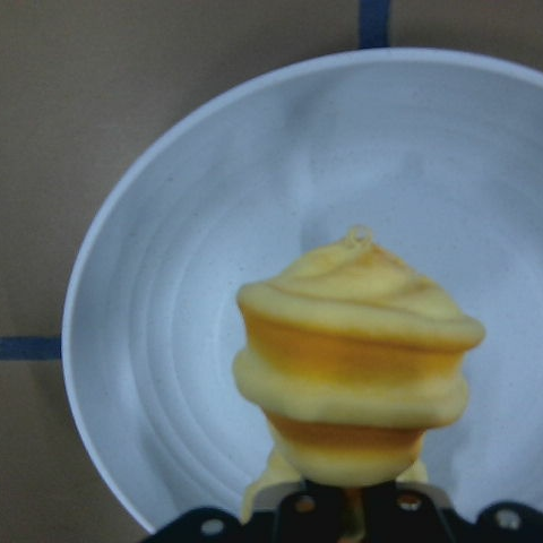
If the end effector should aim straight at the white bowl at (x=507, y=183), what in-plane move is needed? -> right by 52 millimeters / up by 84 millimeters
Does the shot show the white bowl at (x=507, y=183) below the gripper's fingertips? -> no
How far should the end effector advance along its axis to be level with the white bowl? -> 12 millimeters
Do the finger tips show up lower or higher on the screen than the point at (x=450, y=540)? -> higher
